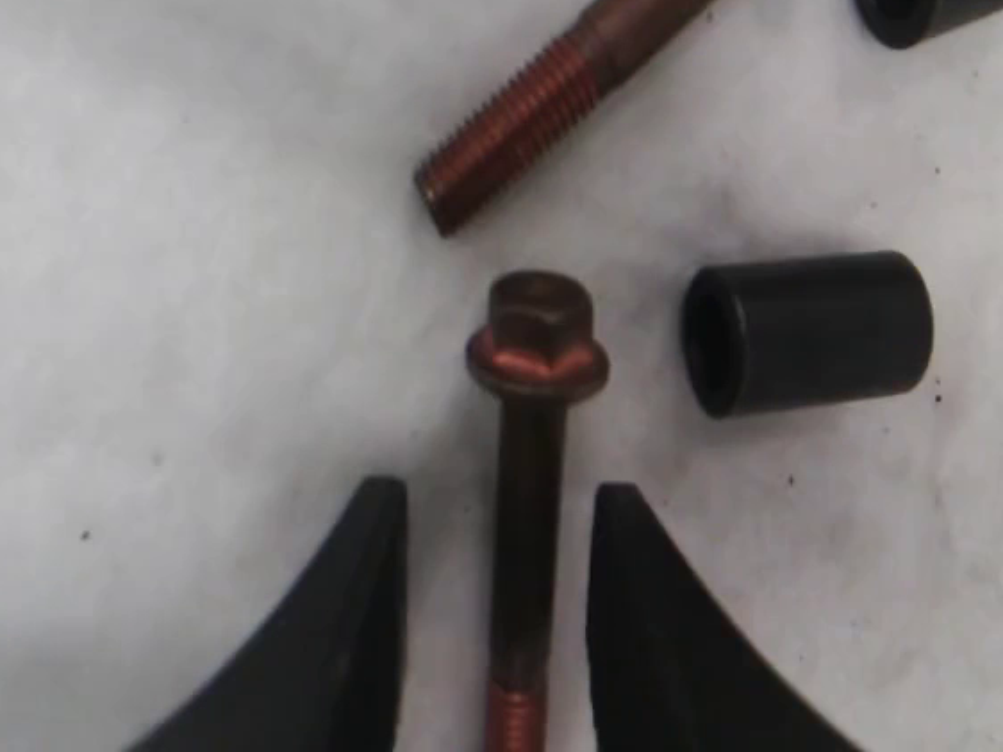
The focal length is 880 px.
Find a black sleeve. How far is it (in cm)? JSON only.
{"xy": [809, 333], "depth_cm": 11.0}
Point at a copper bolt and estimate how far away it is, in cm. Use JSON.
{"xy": [527, 486], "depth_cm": 10.9}
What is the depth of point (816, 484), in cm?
13.6
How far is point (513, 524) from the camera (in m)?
0.111
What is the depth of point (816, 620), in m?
0.142
